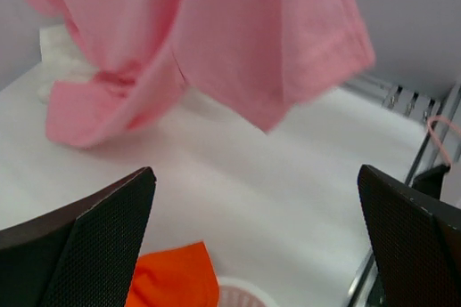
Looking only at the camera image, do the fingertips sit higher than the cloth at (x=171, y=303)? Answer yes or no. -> yes
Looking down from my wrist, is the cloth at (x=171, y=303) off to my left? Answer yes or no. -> yes
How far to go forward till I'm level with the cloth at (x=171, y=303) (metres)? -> 0.008
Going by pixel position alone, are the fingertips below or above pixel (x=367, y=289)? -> above
